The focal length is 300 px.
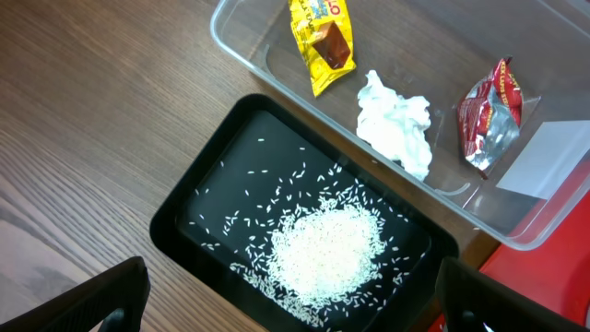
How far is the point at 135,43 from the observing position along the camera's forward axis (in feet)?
1.089

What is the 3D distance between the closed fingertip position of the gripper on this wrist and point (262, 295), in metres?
0.270

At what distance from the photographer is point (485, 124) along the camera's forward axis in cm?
28.1

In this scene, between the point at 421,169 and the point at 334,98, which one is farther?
the point at 334,98

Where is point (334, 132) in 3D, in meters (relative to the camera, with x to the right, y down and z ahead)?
(0.042, -0.037, 0.327)

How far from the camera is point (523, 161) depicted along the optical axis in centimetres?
30.2

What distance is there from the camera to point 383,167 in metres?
0.329

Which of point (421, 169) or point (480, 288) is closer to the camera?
point (480, 288)

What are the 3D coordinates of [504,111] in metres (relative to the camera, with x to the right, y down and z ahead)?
(0.195, -0.052, 0.277)

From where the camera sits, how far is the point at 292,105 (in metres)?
0.327

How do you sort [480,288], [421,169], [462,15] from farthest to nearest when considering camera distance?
1. [462,15]
2. [421,169]
3. [480,288]

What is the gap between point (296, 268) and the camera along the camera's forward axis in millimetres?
335

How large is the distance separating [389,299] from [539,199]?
17.9cm

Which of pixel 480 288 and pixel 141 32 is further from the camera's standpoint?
pixel 141 32

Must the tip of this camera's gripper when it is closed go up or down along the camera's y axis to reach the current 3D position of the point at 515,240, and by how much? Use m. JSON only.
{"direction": "down", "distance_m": 0.026}

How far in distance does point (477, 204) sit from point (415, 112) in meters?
0.130

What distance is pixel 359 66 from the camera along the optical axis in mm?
328

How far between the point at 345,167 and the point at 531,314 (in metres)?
0.270

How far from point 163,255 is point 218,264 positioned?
6.4 cm

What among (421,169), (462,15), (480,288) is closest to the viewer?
(480,288)

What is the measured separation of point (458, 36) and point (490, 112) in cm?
10.3

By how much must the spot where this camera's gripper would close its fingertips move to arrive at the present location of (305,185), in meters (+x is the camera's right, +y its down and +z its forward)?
(0.012, -0.013, 0.235)

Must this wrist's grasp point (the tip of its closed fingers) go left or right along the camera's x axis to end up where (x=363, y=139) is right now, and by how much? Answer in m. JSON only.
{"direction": "right", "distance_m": 0.070}

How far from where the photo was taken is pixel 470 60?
32.6 centimetres

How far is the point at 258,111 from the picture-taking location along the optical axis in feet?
1.081

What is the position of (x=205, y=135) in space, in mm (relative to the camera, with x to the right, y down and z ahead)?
(-101, -35, 333)

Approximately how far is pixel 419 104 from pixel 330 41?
106mm
